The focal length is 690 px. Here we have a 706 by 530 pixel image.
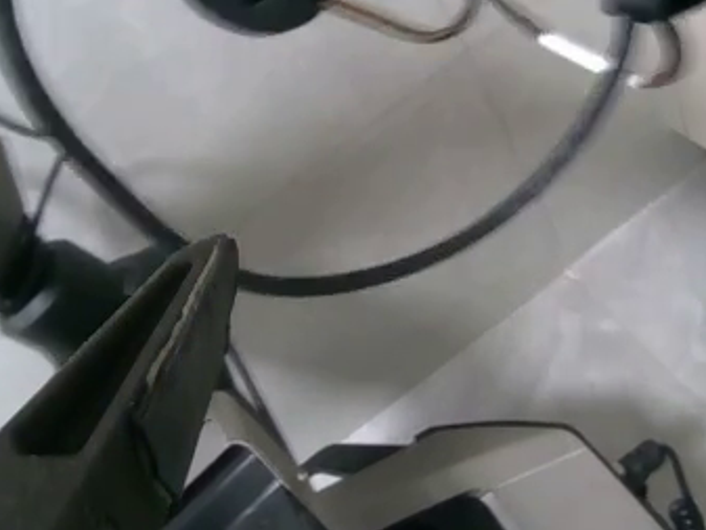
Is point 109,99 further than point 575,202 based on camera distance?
No

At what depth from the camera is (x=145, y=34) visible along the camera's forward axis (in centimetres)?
62.2

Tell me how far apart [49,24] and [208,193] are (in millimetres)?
207

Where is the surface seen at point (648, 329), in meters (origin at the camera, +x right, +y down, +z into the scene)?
(0.377, 0.083, 0.829)

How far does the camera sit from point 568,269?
0.949 meters

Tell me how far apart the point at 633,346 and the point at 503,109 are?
34.2 cm

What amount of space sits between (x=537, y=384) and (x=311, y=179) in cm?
40.1

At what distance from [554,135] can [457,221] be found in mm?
158

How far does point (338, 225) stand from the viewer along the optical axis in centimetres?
79.7

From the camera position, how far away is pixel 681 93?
80.5cm

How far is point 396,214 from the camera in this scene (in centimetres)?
81.3

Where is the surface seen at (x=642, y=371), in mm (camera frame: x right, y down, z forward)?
(358, 133, 804)

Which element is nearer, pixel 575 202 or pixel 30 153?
pixel 30 153

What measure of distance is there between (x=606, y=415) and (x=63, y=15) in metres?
0.698

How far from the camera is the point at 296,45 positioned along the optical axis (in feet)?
2.181

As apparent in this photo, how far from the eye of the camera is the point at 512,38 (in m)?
0.717

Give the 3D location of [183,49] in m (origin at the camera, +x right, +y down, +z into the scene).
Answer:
(-0.149, -0.193, 0.637)

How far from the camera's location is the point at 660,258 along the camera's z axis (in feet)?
2.872

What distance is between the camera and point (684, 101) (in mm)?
815

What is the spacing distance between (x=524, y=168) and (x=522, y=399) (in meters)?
0.302
